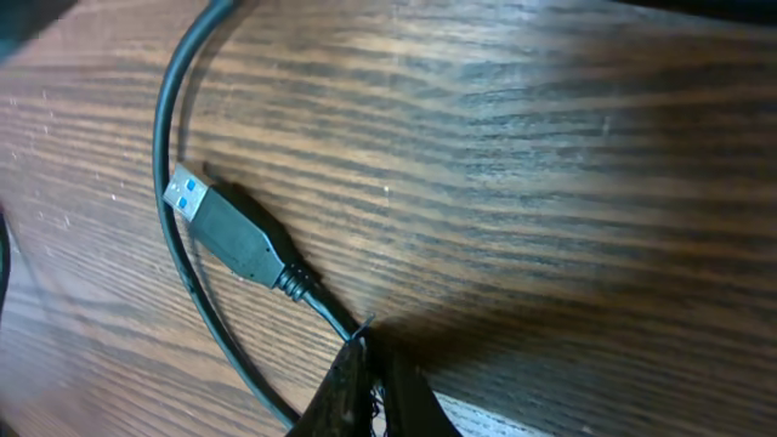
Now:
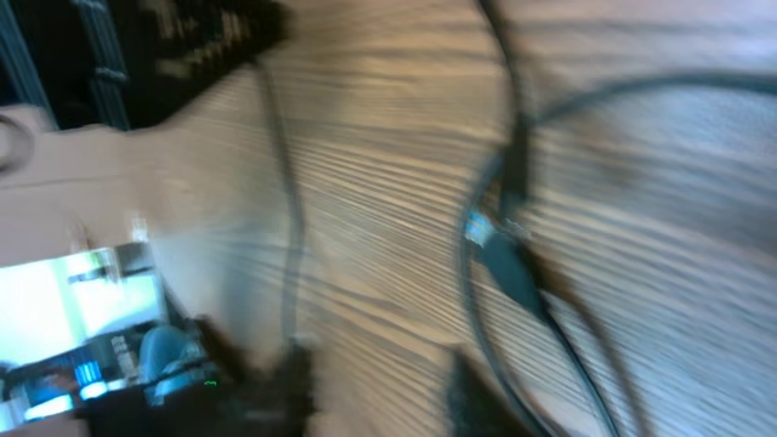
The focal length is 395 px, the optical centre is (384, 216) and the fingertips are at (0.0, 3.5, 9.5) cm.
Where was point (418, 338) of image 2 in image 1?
[161, 344]
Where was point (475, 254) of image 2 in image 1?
[187, 229]
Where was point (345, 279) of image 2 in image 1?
[74, 285]
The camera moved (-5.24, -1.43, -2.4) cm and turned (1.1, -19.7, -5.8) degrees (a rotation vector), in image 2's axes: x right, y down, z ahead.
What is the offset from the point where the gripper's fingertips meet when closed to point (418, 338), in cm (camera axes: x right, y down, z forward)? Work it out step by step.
In image 1: (161, 344)
Lens distortion: small
With the camera's turn undone = (161, 344) rotated by (-1.1, 19.7, 5.8) degrees = (305, 322)
Disparity in x = 305 - 418 = -113 px
Pixels from centre = 305 - 384 = -79 px
Depth = (focal length * move right - pixels from centre * move ahead) / disparity = (395 * (-5.24) - (-79) * (-2.4)) / (-113) = (-2069.8 - 189.6) / (-113) = -2259.4 / (-113) = 20.0 cm
Right of the camera = (x - centre x) * depth / focal length = (418 - 384) * 20.0 / 395 = 1.7 cm
Down from the camera = (y - centre y) * depth / focal length = (338 - 216) * 20.0 / 395 = 6.2 cm
From the fingertips = (right, down, depth) - fingertips = (1.7, 6.2, 20.0) - (0.0, 3.5, 9.5) = (1.7, 2.7, 10.5) cm
Between the fingers? no
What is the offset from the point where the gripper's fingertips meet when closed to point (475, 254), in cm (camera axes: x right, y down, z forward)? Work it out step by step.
In image 1: (187, 229)
Lens distortion: small
With the camera's turn undone = (187, 229) rotated by (-1.1, 19.7, 5.8) degrees = (336, 223)
Disparity in x = 336 - 475 = -139 px
Pixels from centre = 336 - 384 = -48 px
Depth = (focal length * move right - pixels from centre * move ahead) / disparity = (395 * (-5.24) - (-48) * (-2.4)) / (-139) = (-2069.8 - 115.2) / (-139) = -2185 / (-139) = 15.7 cm
Right of the camera = (x - centre x) * depth / focal length = (475 - 384) * 15.7 / 395 = 3.6 cm
Down from the camera = (y - centre y) * depth / focal length = (254 - 216) * 15.7 / 395 = 1.5 cm
From the fingertips = (right, down, depth) - fingertips = (3.6, 1.5, 15.7) - (0.0, 3.5, 9.5) = (3.6, -2.0, 6.2) cm
Between the fingers? no
